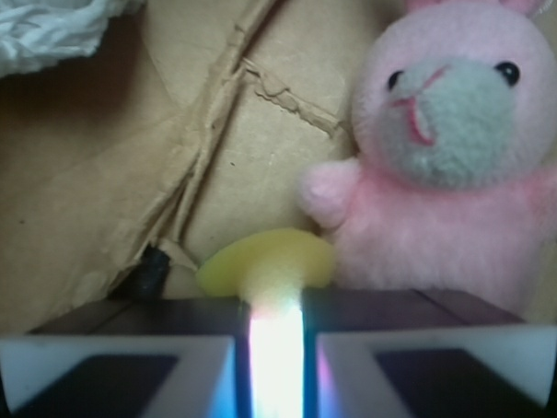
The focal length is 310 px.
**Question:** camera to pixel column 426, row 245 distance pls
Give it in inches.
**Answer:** It's 2.4 in away.

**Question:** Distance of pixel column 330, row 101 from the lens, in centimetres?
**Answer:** Maybe 7.4 cm.

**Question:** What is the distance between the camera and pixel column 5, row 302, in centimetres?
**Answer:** Pixel column 5, row 302 sits about 7.4 cm away.

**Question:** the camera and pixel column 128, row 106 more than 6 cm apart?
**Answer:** Yes

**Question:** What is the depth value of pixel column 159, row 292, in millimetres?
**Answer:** About 74 mm from the camera.

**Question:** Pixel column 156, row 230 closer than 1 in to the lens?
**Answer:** No

